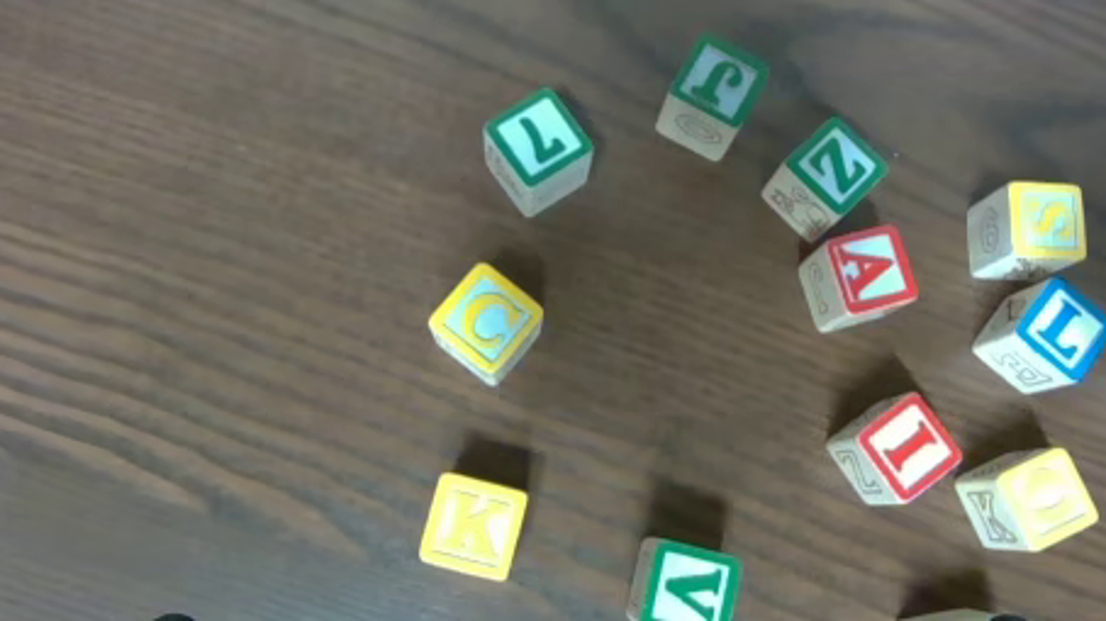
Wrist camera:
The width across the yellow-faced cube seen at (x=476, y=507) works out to 3.0 cm.
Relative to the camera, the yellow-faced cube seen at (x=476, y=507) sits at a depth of 26.3 cm.
